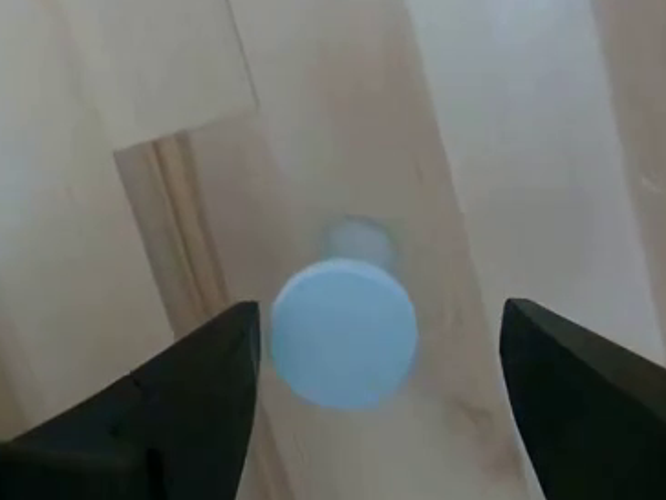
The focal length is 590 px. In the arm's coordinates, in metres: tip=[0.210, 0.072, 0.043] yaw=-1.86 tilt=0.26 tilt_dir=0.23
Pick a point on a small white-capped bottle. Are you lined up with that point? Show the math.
Small white-capped bottle: at (344, 332)
Going straight down, the gripper lands at: (386, 323)
Error right in the image ≈ -0.007 m
Error up in the image ≈ -0.001 m
Image right, in the arm's axes = (cos(yaw), sin(yaw)) = (cos(-1.86), sin(-1.86)) = (-0.285, -0.958)
Image up, in the arm's axes = (-sin(yaw), cos(yaw)) = (0.958, -0.285)
Move = error right × image right + error up × image up = -0.007 × (-0.285, -0.958) + (-0.001) × (0.958, -0.285) = (0.001, 0.007) m
Target = tip + move = (0.210, 0.072) + (0.001, 0.007) = (0.211, 0.079) m
Distance to move = √(0.001² + 0.007²) = 0.007 m
Lined up (within 0.02 m)? 0.007 < 0.02, so yes
